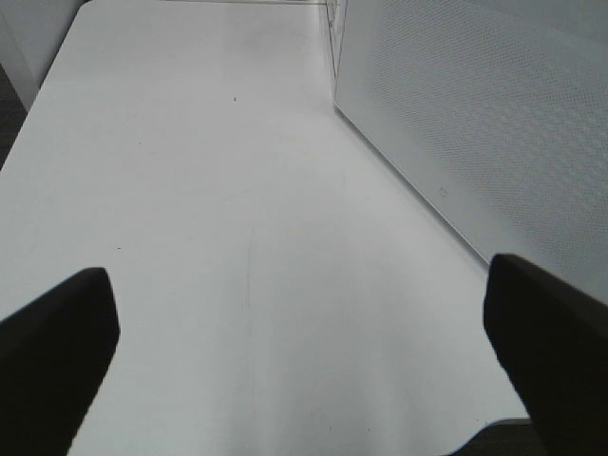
### Looking at this photo, is the surface at (x=54, y=54) or the surface at (x=212, y=296) farther from where the picture was taken?
the surface at (x=54, y=54)

### is the camera less than 0.2 metres away from the surface at (x=332, y=293)
Write 1 for yes and 0 for no.
0

### depth from camera for the surface at (x=393, y=182)
0.485 metres

### depth from camera for the surface at (x=258, y=167)
0.488 metres

### I need to know if the surface at (x=211, y=428) is closer than 0.2 metres to the camera. Write 1 for yes and 0 for no.
0

### Estimate, in the real 3D scene, the distance from the surface at (x=54, y=54) to the surface at (x=212, y=296).
0.399 metres

### Range to the surface at (x=151, y=69)?
0.577 metres

